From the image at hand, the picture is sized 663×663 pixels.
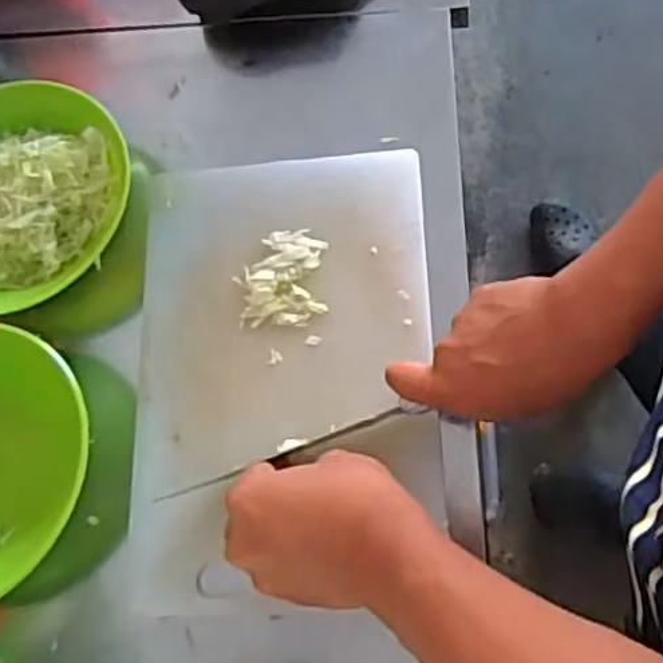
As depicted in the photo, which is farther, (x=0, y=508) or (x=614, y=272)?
(x=0, y=508)

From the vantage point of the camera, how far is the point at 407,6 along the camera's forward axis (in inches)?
25.05

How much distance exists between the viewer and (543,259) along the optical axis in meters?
1.34

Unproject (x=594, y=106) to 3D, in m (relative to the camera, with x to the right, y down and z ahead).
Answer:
(0.493, -0.417, 1.401)

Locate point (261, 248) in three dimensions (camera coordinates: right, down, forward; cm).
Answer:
(-5.0, -6.4, 60.5)

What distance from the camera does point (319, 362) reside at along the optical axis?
1.925ft

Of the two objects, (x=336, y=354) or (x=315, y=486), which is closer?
(x=315, y=486)

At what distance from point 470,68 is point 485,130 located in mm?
129

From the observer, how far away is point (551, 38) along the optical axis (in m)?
1.42

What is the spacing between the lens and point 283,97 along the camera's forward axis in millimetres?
636

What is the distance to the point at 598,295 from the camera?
0.44 m

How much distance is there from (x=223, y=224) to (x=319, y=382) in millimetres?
138

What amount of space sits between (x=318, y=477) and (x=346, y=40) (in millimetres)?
361

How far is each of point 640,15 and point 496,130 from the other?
1.255ft

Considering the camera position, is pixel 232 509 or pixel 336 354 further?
pixel 336 354

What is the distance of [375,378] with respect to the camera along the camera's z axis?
1.895ft

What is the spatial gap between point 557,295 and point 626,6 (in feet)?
3.98

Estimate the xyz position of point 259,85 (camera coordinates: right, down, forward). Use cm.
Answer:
(-6.0, -20.2, 64.1)

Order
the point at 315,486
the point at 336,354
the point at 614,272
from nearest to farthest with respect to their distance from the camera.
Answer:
1. the point at 614,272
2. the point at 315,486
3. the point at 336,354

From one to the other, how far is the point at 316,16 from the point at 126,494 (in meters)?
0.40

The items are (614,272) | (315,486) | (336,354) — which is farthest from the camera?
(336,354)

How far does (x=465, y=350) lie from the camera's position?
1.631ft

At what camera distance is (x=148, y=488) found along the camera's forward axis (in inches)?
23.04
